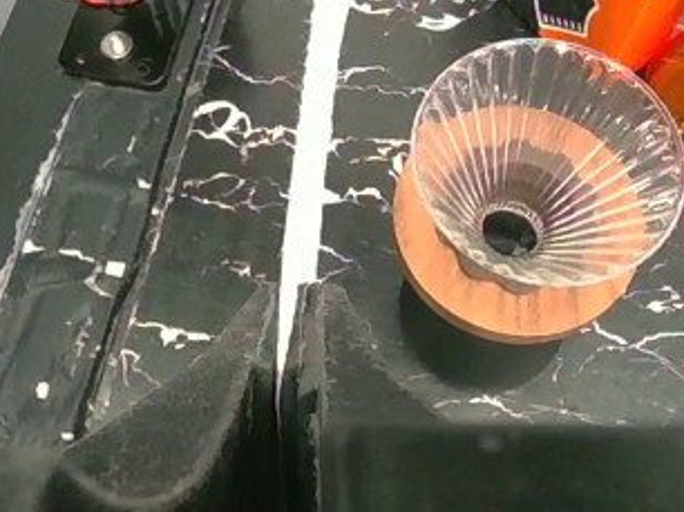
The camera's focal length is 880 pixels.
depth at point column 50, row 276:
497 mm.
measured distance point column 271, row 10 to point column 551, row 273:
303 mm.
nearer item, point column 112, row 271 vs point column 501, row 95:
Point column 501, row 95.
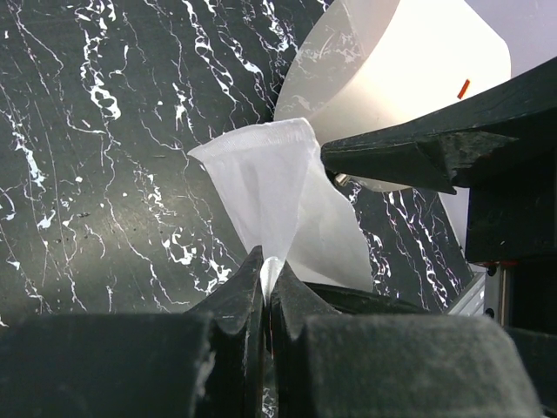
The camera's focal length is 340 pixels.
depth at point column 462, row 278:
702 mm.
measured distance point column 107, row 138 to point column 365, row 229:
412 mm.
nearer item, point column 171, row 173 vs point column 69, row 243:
Point column 69, row 243.
